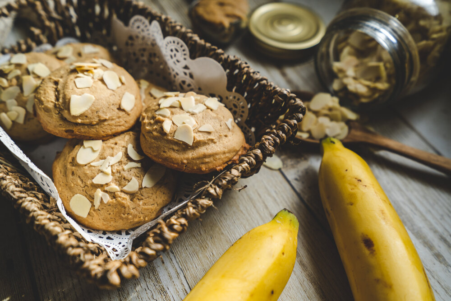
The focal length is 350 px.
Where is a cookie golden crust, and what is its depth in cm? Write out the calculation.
Position in the image: (121, 178)
Edges: (53, 173), (172, 196)
Size in pixels = √((172 − 53)² + (196 − 173)²) = 121 px
Real size ≈ 6.8 cm
Distance = focal length × real size ÷ size in pixels = 350 × 6.8 ÷ 121 = 19.7 cm
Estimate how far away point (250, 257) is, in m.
0.18
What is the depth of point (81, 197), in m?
0.20
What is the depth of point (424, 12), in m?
0.26
